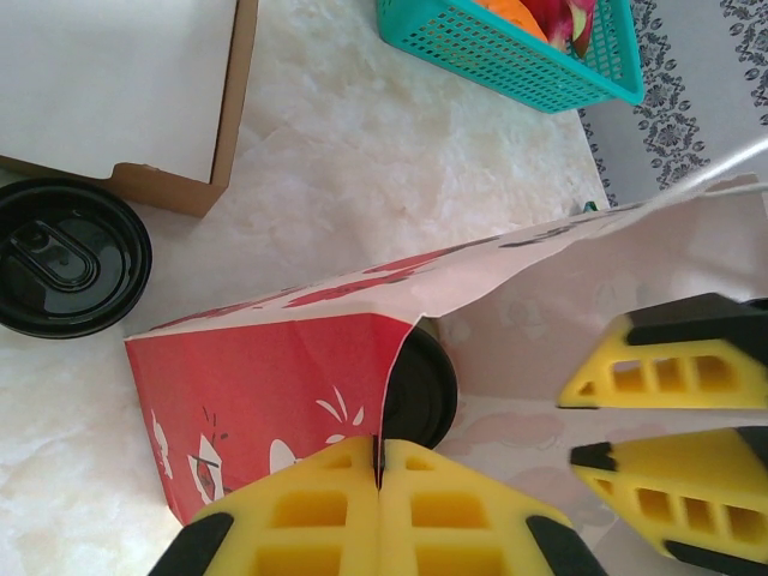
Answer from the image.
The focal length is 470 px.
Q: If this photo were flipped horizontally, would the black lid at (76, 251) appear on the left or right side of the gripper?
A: right
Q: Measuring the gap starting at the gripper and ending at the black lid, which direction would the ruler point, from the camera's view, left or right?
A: left
